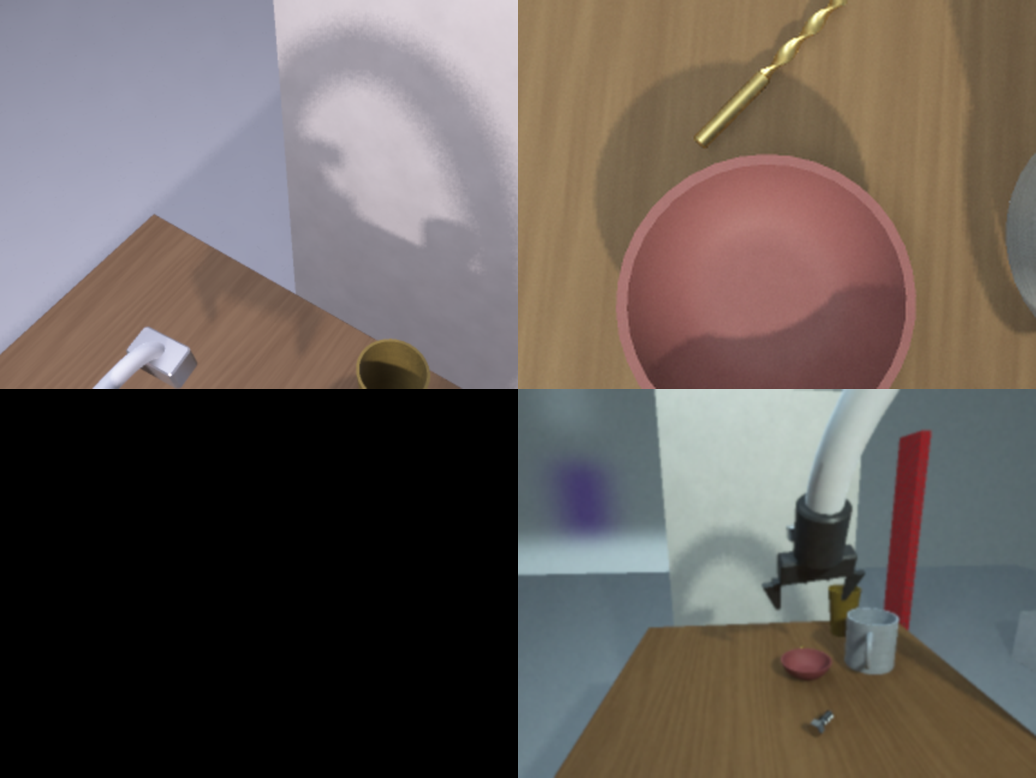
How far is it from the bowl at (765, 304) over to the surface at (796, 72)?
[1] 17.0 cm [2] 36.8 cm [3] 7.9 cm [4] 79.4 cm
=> [3] 7.9 cm
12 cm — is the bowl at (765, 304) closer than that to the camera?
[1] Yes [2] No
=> [2] No
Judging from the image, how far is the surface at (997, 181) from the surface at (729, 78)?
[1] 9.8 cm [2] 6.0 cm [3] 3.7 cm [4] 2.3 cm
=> [1] 9.8 cm
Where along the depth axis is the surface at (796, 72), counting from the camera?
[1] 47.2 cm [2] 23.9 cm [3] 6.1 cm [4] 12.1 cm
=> [2] 23.9 cm
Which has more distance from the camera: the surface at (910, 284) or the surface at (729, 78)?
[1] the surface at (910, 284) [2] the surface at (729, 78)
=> [2] the surface at (729, 78)
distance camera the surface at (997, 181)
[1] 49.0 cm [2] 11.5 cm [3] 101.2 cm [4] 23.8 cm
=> [4] 23.8 cm
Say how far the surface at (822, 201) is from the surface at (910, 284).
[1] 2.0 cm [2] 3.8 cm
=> [2] 3.8 cm
